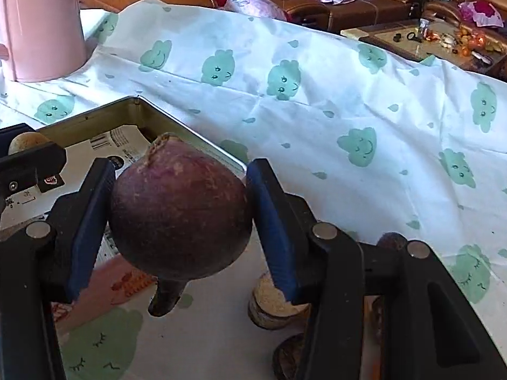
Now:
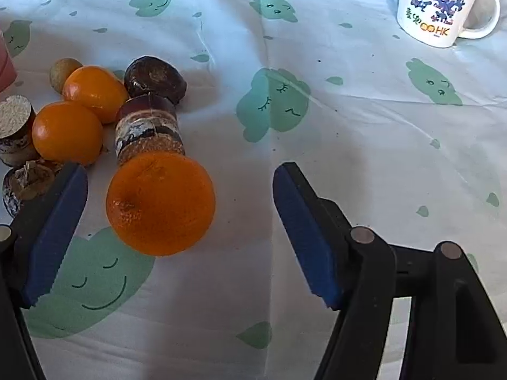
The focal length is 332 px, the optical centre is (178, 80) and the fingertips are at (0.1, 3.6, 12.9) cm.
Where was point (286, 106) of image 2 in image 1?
[478, 281]
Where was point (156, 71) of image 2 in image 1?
[403, 249]
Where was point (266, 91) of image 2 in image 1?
[467, 267]
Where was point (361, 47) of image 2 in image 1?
out of view
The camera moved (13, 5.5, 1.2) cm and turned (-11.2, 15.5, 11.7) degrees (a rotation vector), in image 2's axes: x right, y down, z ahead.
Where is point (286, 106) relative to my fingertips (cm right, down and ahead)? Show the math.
Match in image 1: (478, 281)
Lens distortion: too large to triangulate
Estimated depth: about 19.5 cm
Right of the camera: about 6.6 cm
Down from the camera: about 1.6 cm
Offset = (right, down, depth) - fingertips = (6.6, 1.6, 19.5) - (0.1, 3.6, 12.9) = (6.5, -2.0, 6.6) cm
Between the fingers? no
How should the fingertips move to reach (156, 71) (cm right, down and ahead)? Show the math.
Match in image 1: (403, 249)
Lens distortion: too large to triangulate
Estimated depth: about 20.4 cm
Right of the camera = (x - centre x) * depth / focal length = (156 - 178) * 20.4 / 332 = -1.4 cm
Down from the camera = (y - centre y) * depth / focal length = (71 - 80) * 20.4 / 332 = -0.6 cm
Offset = (right, down, depth) - fingertips = (-1.4, -0.6, 20.4) - (0.1, 3.6, 12.9) = (-1.5, -4.2, 7.5) cm
Between the fingers? no
